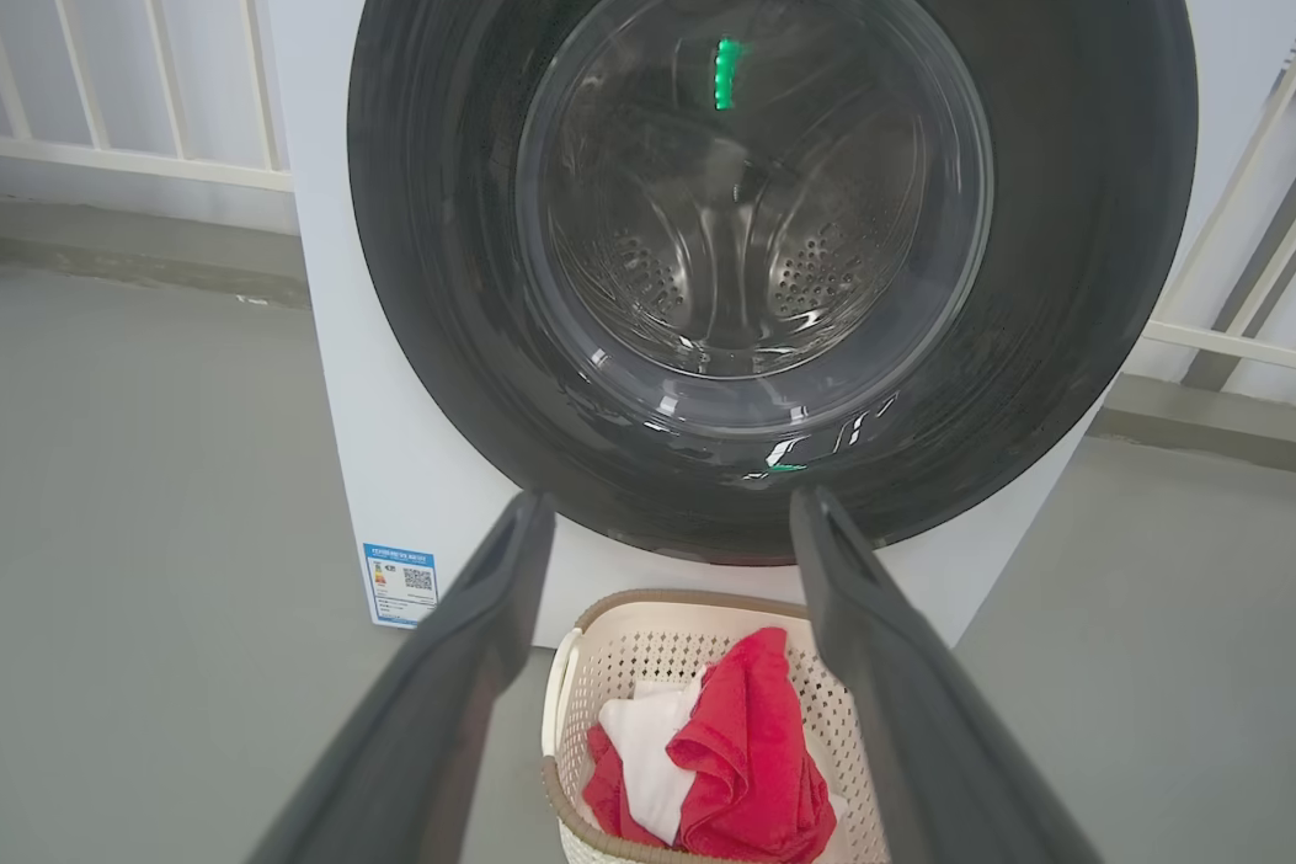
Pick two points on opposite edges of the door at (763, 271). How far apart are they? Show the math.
Real size ≈ 51.4 cm
Edge pixels: (369, 271), (1167, 271)
Apparent size = 1167 − 369 = 798 px
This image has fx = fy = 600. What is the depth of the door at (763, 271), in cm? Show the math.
Distance from the camera = focal length × real size / apparent size = 600 × 51.4 / 798 = 38.6 cm
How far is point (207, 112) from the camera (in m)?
1.08
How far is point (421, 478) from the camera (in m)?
0.55
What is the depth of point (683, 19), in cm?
35.9
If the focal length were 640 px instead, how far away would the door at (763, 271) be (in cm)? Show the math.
Distance from the camera = focal length × real size / apparent size = 640 × 51.4 / 798 = 41.2 cm
